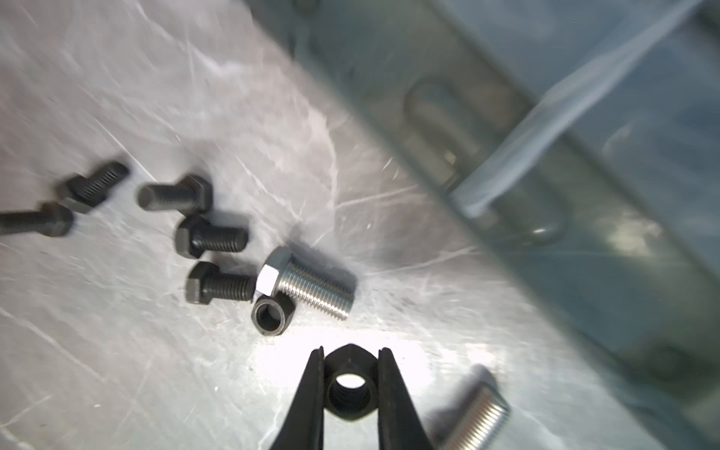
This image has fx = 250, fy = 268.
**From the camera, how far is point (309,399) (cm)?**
About 6.8 cm

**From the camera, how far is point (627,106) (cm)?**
About 10.9 cm

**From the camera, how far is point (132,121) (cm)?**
About 16.1 cm

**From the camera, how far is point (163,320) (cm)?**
About 17.0 cm

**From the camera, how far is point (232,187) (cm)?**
About 15.2 cm

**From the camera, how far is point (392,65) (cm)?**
About 12.5 cm

